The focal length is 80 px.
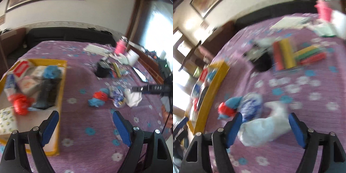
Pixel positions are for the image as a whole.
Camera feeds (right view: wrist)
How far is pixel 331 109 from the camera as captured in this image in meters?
0.103

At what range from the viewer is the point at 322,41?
0.177 m

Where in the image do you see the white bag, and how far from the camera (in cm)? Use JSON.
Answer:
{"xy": [264, 130], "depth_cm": 10.9}

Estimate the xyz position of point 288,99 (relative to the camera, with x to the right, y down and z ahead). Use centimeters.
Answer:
(5.8, 2.5, 15.6)

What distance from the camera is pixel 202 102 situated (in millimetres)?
230

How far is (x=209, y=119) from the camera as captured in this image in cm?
23.8

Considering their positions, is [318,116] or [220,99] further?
[220,99]

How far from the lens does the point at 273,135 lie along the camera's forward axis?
0.111m

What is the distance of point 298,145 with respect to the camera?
103 mm

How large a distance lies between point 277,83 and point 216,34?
1.643 metres

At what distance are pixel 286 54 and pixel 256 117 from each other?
6.28 inches

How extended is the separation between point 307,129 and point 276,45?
0.198 meters

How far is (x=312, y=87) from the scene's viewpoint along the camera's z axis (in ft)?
0.467

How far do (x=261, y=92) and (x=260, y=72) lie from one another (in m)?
0.064

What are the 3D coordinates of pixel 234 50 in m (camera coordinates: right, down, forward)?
(-0.142, -0.202, 0.407)

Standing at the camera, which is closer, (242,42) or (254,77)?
(254,77)

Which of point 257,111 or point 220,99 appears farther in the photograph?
point 220,99

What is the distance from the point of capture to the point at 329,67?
14.0cm
